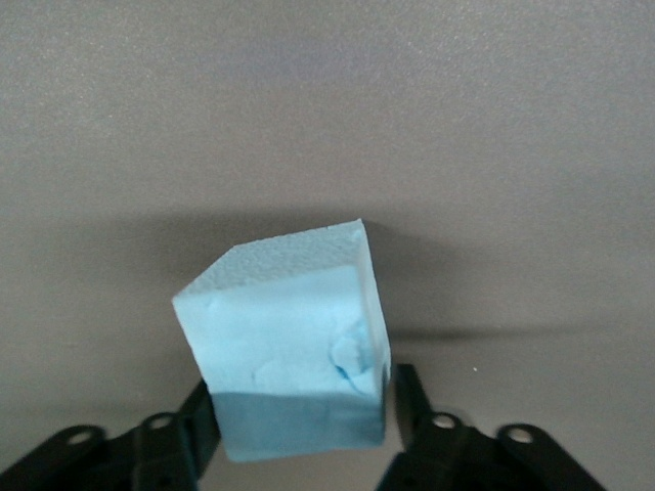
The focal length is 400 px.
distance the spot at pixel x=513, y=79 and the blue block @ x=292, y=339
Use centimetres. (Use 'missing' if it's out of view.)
12.5 centimeters.
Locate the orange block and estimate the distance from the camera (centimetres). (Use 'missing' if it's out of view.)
missing
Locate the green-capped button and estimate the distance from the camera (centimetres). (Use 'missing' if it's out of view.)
missing
